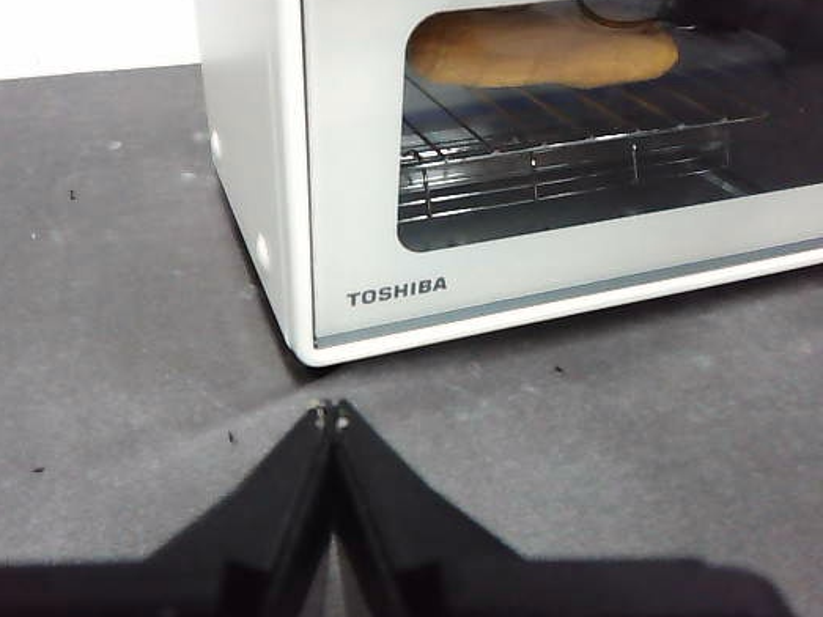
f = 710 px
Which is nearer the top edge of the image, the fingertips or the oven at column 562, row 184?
The oven at column 562, row 184 is nearer the top of the image than the fingertips.

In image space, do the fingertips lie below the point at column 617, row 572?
No.

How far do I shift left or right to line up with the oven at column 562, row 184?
For the oven at column 562, row 184: 0.129 m to the right.

